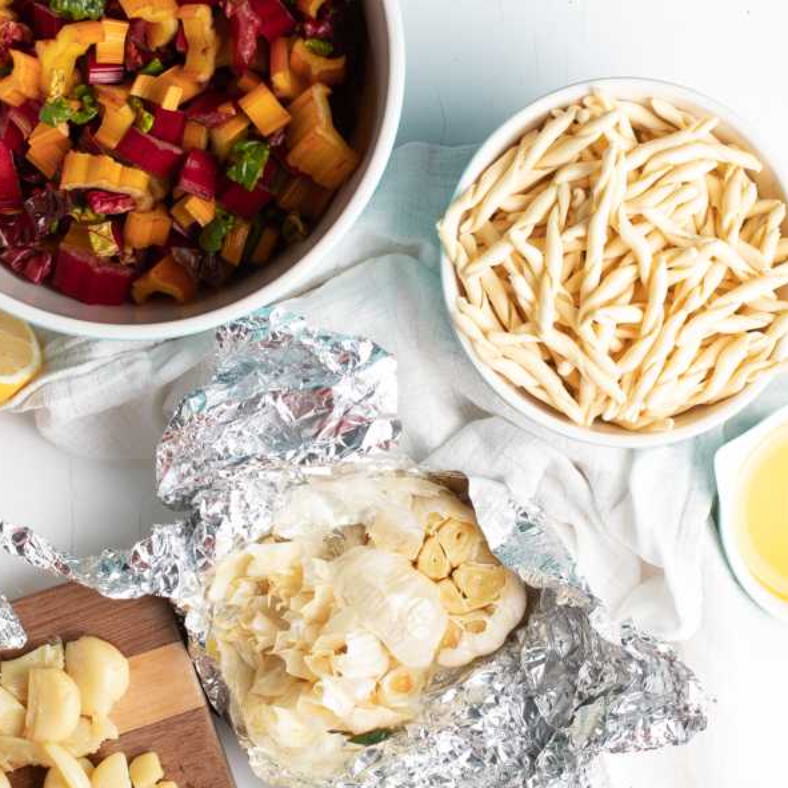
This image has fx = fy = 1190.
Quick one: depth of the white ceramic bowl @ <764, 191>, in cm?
Roughly 42.2 centimetres from the viewpoint.
